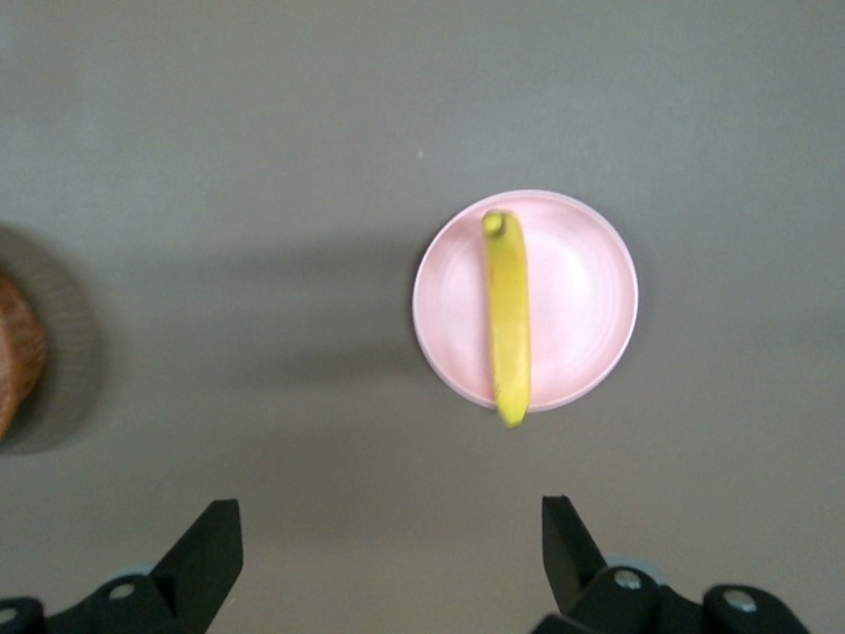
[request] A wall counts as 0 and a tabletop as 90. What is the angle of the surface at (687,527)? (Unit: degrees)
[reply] 90°
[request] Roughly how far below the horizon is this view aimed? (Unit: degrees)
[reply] 77°
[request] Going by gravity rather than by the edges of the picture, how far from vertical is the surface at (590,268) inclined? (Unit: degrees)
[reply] 81°
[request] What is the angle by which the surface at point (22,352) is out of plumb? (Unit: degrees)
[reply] 21°
